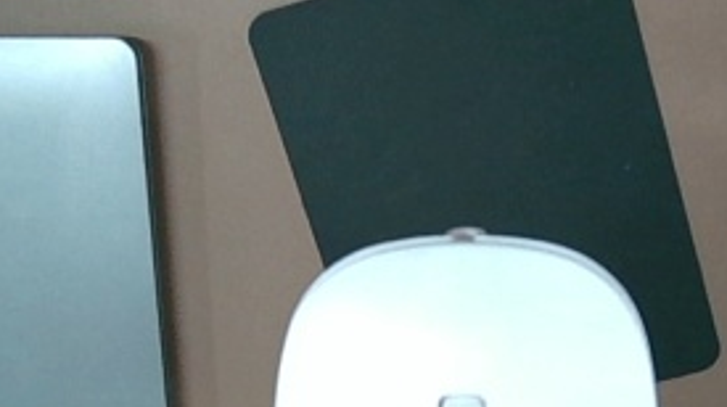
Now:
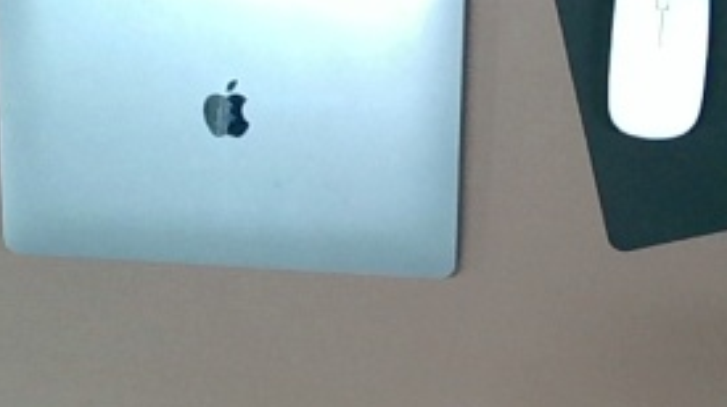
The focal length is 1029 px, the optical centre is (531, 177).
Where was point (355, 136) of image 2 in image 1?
[13, 306]
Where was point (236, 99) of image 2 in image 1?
out of view
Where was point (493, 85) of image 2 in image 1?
[200, 228]
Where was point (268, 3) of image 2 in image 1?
out of view
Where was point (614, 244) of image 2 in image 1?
out of view
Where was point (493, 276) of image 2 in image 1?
out of view
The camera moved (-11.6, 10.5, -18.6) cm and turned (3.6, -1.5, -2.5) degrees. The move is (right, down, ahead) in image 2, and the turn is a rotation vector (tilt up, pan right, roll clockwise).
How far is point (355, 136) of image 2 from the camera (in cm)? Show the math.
In image 1: (13, 306)
Lens distortion: small
Without the rotation = (13, 306) rotated by (-3.6, 1.5, 2.5) degrees = (35, 348)
Parallax in x = 35 - 355 = -320 px
Pixels from centre = 35 - 531 = -496 px
Depth = (focal length · move right - pixels from centre · move ahead) / parallax = (1029 · (-11.6) - (-496) · (-18.6)) / (-320) = (-11936.4 - 9225.6) / (-320) = -21162 / (-320) = 66.1 cm
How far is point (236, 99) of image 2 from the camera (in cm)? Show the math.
In image 1: out of view, so can't triangulate
Depth ≈ 65.6 cm
